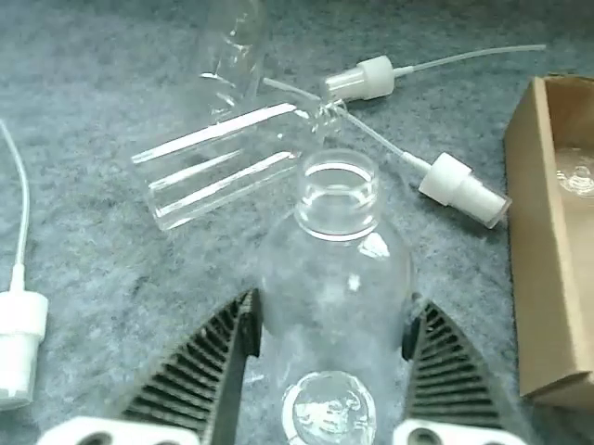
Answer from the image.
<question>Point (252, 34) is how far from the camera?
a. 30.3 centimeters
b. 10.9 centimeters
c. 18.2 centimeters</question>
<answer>a</answer>
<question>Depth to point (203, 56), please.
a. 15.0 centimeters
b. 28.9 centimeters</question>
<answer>b</answer>
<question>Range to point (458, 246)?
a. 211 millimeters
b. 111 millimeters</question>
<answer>a</answer>
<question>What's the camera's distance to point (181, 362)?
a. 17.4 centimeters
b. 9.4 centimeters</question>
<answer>b</answer>
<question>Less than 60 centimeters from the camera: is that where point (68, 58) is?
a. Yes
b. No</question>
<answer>a</answer>
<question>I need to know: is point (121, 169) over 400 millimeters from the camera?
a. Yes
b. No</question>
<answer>b</answer>
